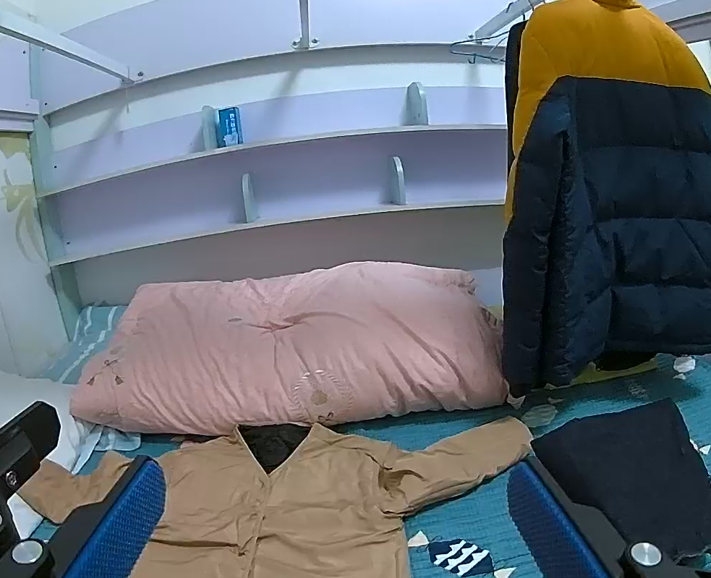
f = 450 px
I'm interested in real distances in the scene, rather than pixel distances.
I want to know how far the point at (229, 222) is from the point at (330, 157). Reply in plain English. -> Looks like 0.37 meters.
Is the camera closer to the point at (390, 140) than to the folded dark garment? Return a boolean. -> false
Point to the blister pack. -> I don't see any blister pack in this image.
